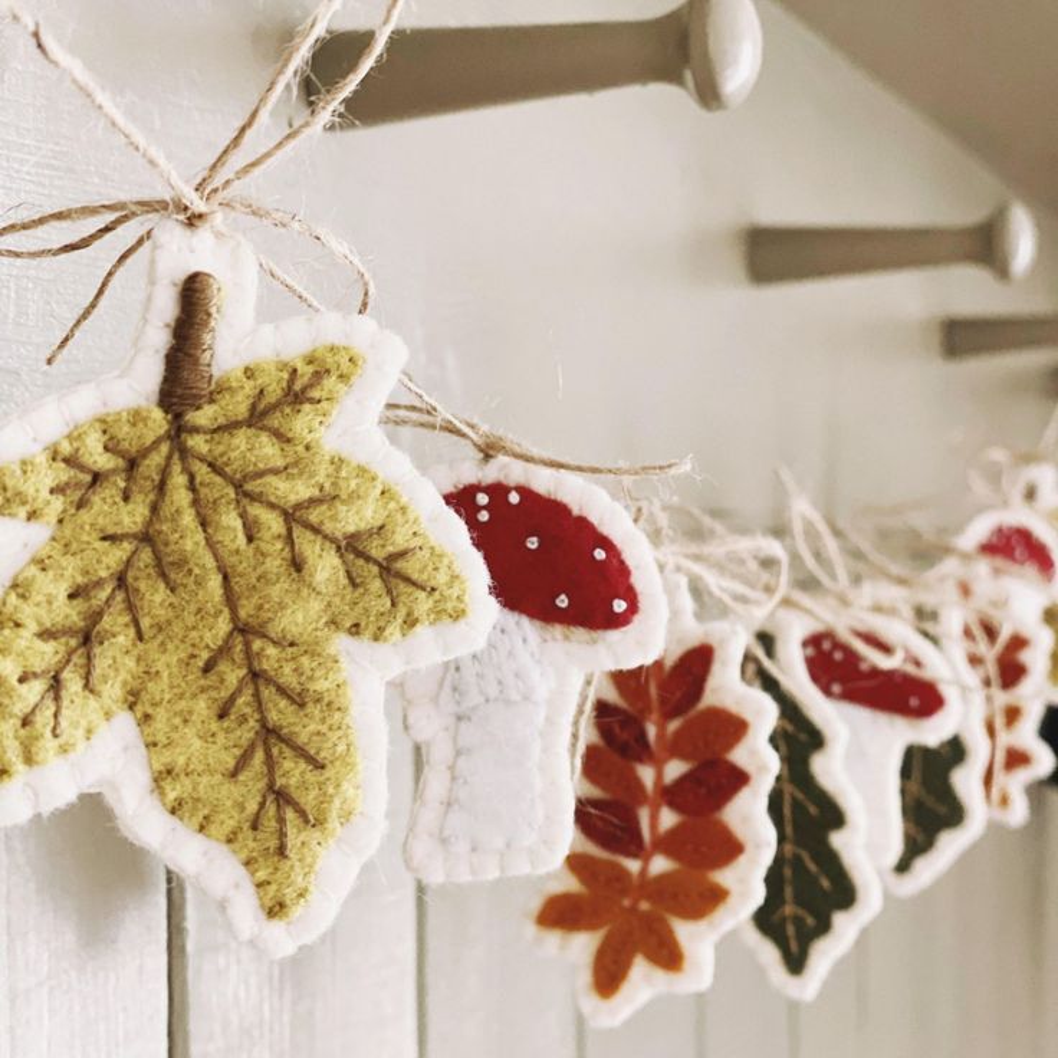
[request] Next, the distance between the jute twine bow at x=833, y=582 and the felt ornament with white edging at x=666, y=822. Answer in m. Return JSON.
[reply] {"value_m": 0.113}
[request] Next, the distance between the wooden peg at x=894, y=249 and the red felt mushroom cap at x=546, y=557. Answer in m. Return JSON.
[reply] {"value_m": 0.211}
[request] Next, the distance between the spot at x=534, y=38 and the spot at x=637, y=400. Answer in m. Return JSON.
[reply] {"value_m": 0.124}
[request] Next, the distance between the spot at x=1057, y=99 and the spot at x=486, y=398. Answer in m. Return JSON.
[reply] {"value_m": 0.292}
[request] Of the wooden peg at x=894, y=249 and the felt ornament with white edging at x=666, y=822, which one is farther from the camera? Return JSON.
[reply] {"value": "wooden peg"}
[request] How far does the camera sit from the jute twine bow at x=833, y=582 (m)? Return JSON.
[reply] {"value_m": 0.478}
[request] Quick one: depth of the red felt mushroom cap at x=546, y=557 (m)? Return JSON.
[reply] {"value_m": 0.319}
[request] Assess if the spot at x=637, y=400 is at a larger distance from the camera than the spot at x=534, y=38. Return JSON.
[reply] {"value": true}
